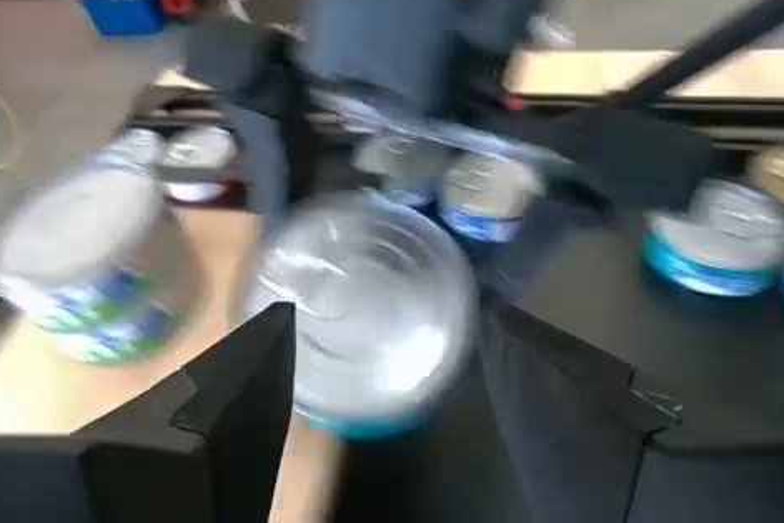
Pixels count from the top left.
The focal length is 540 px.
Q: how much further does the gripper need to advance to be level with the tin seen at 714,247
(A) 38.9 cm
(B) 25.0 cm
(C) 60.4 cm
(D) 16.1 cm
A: B
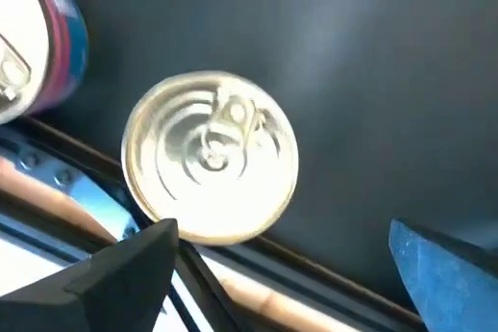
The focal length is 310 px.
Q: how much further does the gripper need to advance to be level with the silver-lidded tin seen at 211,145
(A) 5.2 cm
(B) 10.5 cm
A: A
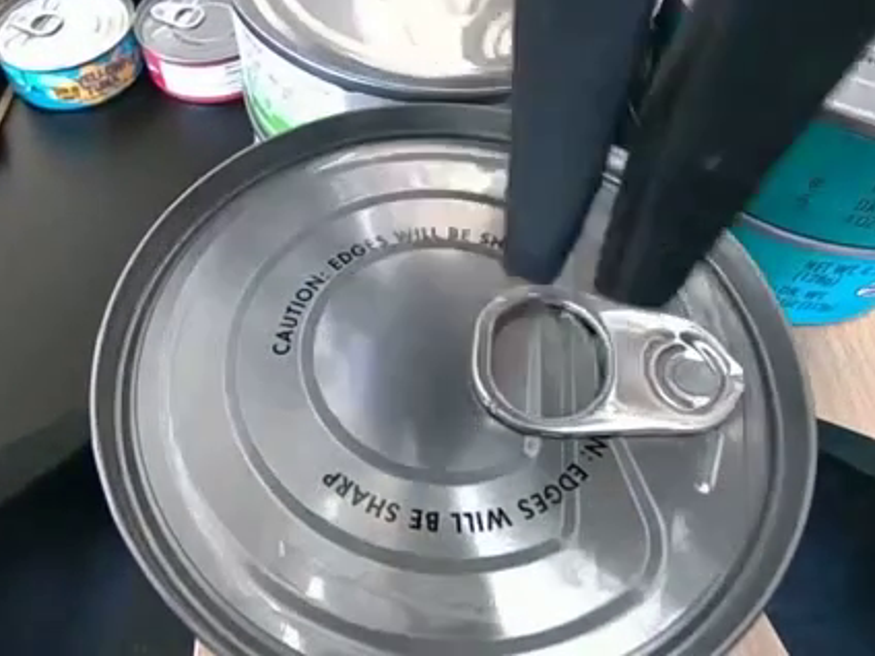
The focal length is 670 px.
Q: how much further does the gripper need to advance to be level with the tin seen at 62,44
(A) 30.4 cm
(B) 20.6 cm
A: A
